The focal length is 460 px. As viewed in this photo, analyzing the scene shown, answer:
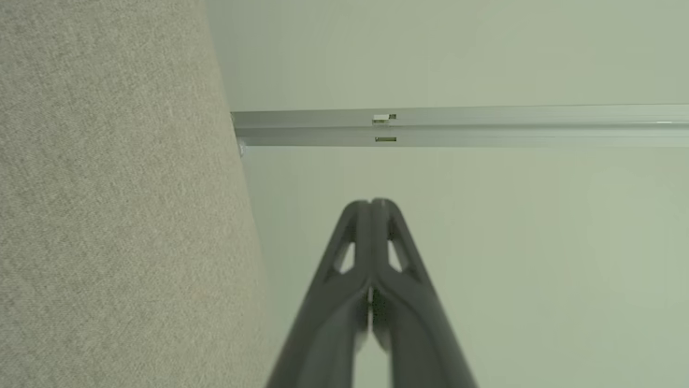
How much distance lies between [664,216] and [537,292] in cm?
25.6

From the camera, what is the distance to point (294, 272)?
0.94m

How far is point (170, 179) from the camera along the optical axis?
0.29m

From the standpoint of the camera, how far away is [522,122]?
2.233 ft

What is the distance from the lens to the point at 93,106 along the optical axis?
0.22 metres

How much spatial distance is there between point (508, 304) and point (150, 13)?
82.7 centimetres

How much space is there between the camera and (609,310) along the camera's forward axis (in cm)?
87.1

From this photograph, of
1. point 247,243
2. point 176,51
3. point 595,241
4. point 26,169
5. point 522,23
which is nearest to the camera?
point 26,169

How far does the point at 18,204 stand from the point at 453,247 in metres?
0.74

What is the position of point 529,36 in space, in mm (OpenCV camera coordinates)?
(249, -210, 605)

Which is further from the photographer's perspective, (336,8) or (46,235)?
(336,8)

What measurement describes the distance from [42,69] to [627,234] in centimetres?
85.9

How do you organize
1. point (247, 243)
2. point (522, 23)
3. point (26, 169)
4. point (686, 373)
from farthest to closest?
point (686, 373)
point (522, 23)
point (247, 243)
point (26, 169)

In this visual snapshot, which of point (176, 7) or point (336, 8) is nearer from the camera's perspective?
point (176, 7)

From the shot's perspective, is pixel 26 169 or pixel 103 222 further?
pixel 103 222

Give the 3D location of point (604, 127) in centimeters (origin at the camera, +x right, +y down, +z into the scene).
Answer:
(39.0, -9.9, 67.1)

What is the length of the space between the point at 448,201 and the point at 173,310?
57.9cm

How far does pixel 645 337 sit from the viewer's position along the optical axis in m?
0.90

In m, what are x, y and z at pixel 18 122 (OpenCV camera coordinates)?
(-0.127, -0.028, 0.179)

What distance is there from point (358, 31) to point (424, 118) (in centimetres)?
16.6

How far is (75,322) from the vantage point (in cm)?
20.8

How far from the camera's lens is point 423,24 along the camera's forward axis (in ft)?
2.03

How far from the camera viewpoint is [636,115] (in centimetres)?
65.1
